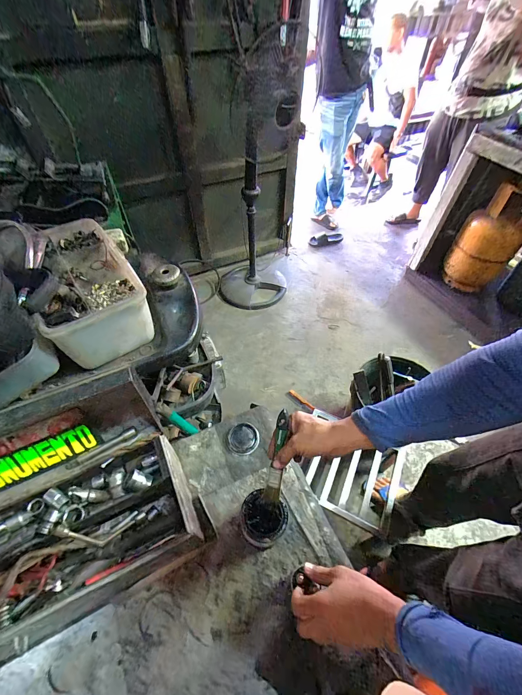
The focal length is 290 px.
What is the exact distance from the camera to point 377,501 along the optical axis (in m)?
1.11

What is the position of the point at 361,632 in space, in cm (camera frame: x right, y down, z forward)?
(13.3, 37.5, 38.8)

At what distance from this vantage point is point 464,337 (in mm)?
1673

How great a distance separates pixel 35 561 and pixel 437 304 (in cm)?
208.3

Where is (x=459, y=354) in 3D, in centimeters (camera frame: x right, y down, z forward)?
(110.0, 3.6, 163.3)

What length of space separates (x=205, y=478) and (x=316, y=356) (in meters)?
1.07

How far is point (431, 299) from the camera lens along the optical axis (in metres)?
1.86

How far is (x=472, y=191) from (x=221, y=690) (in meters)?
2.03

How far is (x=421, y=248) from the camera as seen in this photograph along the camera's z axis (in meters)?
1.85

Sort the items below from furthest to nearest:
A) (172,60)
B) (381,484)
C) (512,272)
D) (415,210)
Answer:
(415,210), (512,272), (172,60), (381,484)

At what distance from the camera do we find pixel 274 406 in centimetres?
143.3

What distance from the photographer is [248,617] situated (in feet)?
1.68

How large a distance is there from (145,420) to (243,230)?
5.253 feet

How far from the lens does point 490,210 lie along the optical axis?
58.79 inches

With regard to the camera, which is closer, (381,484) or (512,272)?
(381,484)

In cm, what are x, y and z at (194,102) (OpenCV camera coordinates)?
(-29.7, -109.2, 131.1)

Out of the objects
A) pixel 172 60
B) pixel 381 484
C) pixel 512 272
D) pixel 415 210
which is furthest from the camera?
pixel 415 210

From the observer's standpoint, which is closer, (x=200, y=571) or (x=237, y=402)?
(x=200, y=571)

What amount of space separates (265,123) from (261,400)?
3.962 ft

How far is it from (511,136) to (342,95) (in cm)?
104.4

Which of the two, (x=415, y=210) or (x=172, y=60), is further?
(x=415, y=210)

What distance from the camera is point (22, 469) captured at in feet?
1.68

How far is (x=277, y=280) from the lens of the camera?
1.98 meters
